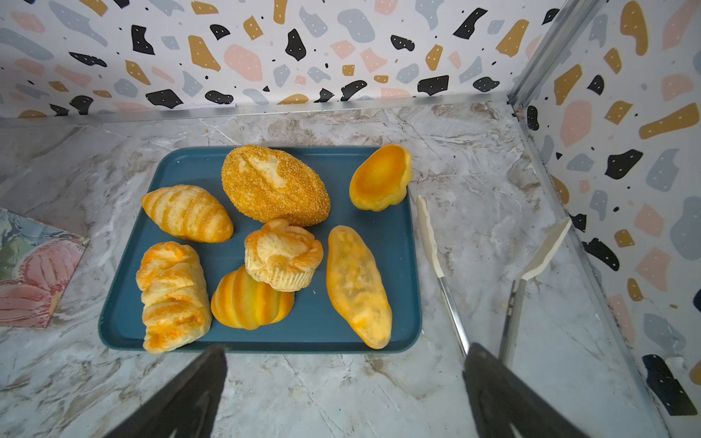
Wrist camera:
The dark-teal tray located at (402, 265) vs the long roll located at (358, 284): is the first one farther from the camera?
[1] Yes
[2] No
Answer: 1
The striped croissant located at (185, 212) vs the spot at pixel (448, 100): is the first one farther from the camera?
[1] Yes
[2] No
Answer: 2
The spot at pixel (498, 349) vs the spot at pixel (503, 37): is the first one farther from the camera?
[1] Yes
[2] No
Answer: 2
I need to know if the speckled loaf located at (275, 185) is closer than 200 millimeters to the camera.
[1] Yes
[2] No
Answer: 2
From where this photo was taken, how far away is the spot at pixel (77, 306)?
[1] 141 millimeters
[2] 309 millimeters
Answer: 2
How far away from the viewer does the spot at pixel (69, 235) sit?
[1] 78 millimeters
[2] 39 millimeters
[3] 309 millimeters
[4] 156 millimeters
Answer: 3
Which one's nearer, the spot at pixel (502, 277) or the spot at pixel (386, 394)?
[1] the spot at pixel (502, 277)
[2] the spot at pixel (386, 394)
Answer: 2
